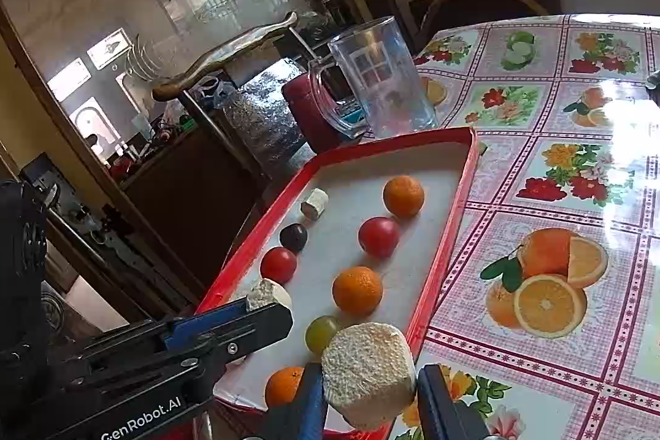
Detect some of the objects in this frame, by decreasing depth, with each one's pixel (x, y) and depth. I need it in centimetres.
clear glass mug: [374, 57]; 34.9 cm
black round fruit: [293, 237]; 34.8 cm
red tomato: [278, 264]; 31.9 cm
orange fruit: [403, 196]; 30.3 cm
red tomato: [378, 236]; 28.4 cm
orange fruit: [357, 291]; 25.1 cm
green grape: [320, 332]; 24.1 cm
orange fruit: [544, 251]; 23.8 cm
orange fruit: [499, 302]; 22.7 cm
orange fruit: [588, 260]; 21.6 cm
orange fruit: [546, 306]; 20.9 cm
orange fruit: [281, 388]; 20.8 cm

